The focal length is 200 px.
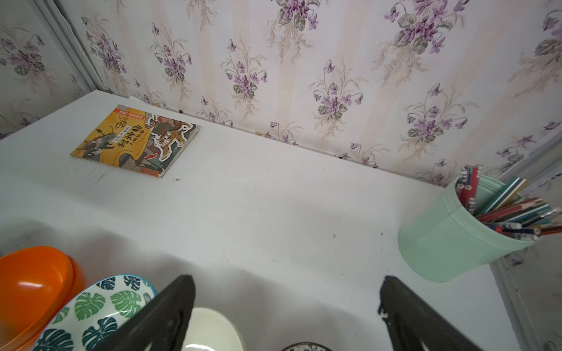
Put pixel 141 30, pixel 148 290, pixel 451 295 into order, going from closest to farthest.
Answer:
pixel 148 290
pixel 451 295
pixel 141 30

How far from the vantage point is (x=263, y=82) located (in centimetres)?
49.3

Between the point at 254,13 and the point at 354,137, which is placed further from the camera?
the point at 354,137

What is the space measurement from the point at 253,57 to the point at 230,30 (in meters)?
0.068

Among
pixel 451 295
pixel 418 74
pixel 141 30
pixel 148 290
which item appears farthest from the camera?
pixel 141 30

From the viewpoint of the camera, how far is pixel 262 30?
42.5 cm

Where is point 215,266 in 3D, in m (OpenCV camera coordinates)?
(-0.115, 0.144, 0.332)

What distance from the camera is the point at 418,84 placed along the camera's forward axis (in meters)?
0.401

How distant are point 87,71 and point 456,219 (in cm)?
99.5

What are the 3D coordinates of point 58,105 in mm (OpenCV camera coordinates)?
(-680, -193, 594)

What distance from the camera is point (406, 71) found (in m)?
0.393

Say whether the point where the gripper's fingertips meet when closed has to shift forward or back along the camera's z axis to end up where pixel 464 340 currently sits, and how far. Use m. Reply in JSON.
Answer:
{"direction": "back", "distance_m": 0.036}

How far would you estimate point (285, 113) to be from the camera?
526mm

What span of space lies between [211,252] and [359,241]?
0.277m

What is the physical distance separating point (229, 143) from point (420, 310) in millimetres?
507

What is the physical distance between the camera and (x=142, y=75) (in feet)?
1.936

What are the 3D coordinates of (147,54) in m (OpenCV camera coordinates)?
(-0.375, -0.308, 0.542)

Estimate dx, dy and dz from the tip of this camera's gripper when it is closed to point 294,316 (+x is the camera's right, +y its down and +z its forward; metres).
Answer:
(0.016, 0.150, 0.202)

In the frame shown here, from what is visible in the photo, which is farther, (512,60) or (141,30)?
(141,30)

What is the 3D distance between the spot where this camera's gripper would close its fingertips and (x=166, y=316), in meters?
0.051

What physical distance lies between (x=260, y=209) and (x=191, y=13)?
440 mm

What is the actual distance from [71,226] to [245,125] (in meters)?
0.421

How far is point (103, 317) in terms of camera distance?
0.259m

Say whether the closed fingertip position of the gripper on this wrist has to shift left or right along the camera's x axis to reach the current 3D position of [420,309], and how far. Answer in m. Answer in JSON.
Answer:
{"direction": "right", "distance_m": 0.048}

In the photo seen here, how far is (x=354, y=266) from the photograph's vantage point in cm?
35.2

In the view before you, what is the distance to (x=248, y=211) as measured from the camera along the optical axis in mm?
403

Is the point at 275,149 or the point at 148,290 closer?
the point at 148,290
